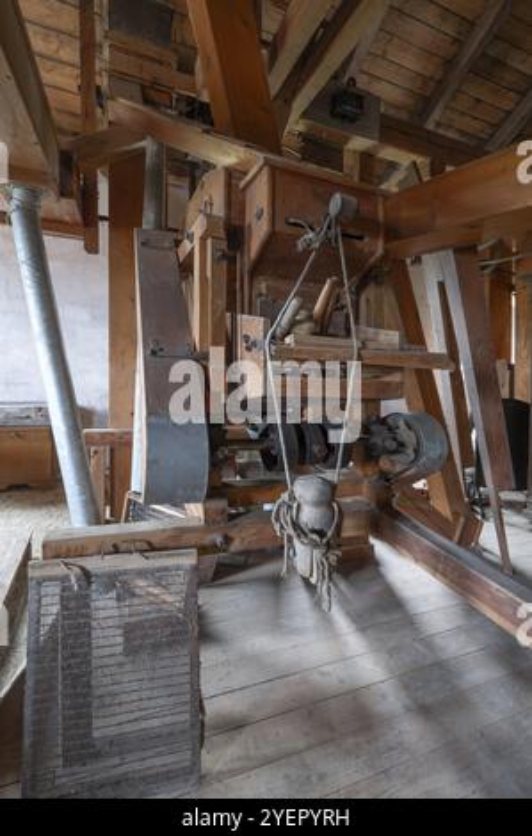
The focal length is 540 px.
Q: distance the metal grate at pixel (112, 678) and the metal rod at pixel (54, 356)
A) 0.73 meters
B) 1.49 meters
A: B) 1.49 meters
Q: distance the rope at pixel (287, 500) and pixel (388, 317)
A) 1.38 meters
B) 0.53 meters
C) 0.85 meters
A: A) 1.38 meters
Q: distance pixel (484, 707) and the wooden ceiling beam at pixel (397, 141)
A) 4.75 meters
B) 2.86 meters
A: B) 2.86 meters
